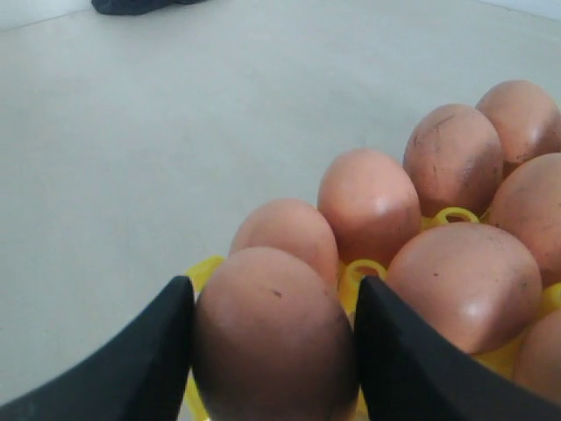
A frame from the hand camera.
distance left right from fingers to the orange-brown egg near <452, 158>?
3.0 inches to the right.

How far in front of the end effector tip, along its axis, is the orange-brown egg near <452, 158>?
3.2 inches.

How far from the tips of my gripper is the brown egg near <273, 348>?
1.1 inches.

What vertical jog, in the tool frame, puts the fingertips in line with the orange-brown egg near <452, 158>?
0.8 inches up.

